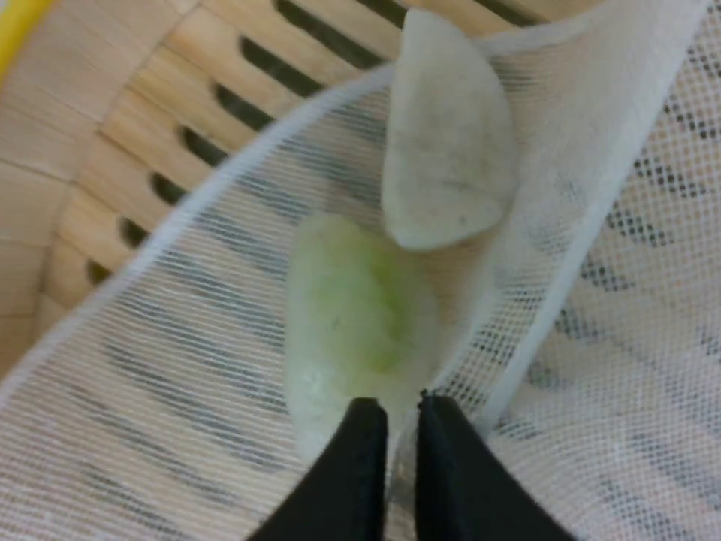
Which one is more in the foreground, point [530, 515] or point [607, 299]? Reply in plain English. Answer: Checking point [530, 515] against point [607, 299], the one with less depth is point [530, 515].
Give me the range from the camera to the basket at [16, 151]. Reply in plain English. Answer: Measured from the camera, the basket at [16, 151] is 0.148 meters away.
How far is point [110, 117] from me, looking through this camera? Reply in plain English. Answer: Seen from the camera, point [110, 117] lies at a depth of 0.163 meters.
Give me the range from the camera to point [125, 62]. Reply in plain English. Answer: Relative to the camera, point [125, 62] sits at a depth of 0.161 meters.
